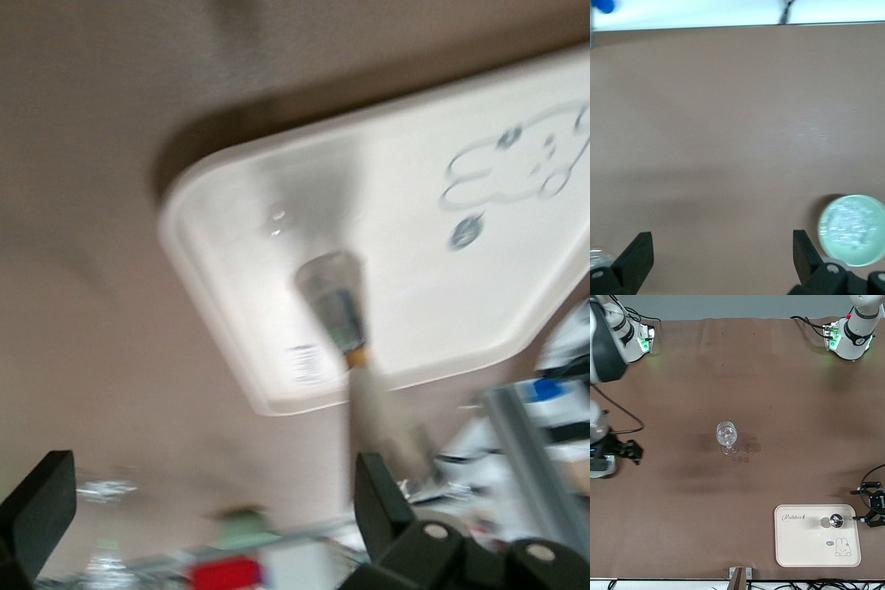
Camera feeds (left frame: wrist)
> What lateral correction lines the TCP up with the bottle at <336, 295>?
Close to 0.058 m to the right.
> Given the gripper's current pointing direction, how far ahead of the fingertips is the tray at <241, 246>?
0.064 m forward.
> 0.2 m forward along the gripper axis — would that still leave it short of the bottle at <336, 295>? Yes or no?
No
